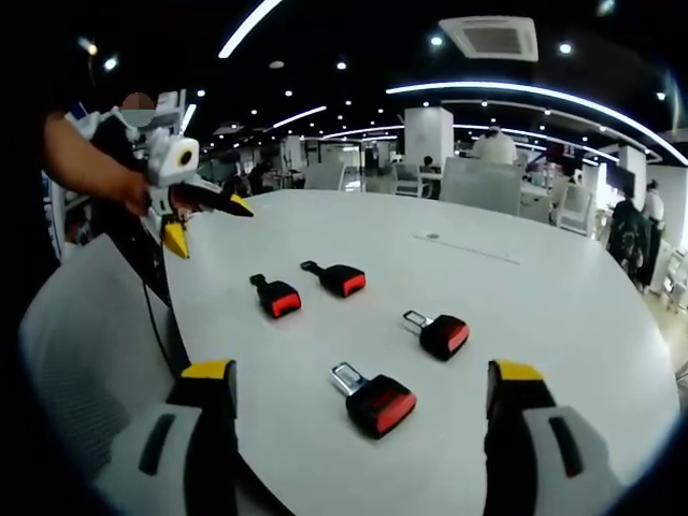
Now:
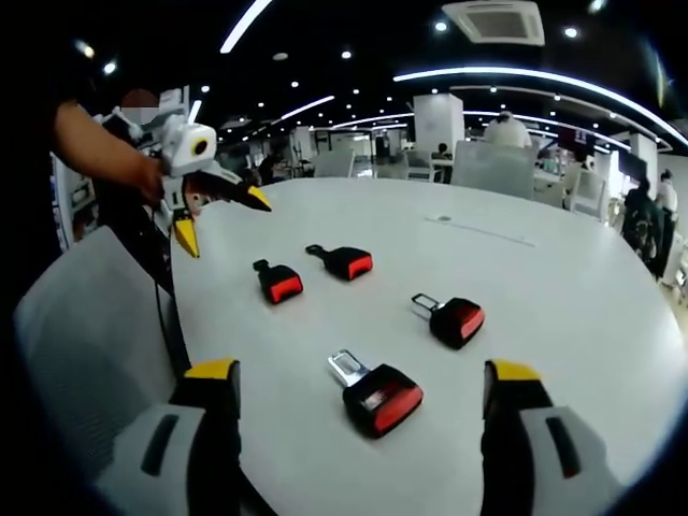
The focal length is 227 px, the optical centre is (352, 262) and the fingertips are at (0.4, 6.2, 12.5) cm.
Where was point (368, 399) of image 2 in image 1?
[368, 405]
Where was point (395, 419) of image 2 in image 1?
[393, 422]
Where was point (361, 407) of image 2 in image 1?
[363, 412]
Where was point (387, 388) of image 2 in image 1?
[385, 395]
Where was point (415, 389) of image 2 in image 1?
[409, 396]
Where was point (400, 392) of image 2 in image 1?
[397, 399]
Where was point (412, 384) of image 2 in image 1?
[406, 391]
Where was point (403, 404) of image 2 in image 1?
[400, 409]
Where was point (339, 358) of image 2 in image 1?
[339, 370]
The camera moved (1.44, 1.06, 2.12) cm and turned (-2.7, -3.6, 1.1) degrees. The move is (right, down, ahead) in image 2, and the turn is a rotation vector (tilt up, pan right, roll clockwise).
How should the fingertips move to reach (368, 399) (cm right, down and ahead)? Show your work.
Same point in image 1: (368, 405)
Lens distortion: too large to triangulate
Depth by eye ≈ 14.2 cm
Right of the camera ≈ 1.1 cm
Down from the camera ≈ 9.9 cm
From the fingertips = (right, down, depth) - fingertips = (1.1, 9.9, 14.2) - (0.4, 6.2, 12.5) = (0.7, 3.7, 1.7) cm
Between the fingers? no
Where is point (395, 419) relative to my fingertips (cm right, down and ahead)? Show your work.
Same point in image 1: (393, 422)
Lens distortion: too large to triangulate
Depth by eye ≈ 13.2 cm
Right of the camera ≈ 3.1 cm
Down from the camera ≈ 11.2 cm
From the fingertips = (right, down, depth) - fingertips = (3.1, 11.2, 13.2) - (0.4, 6.2, 12.5) = (2.7, 5.0, 0.7) cm
Between the fingers? no
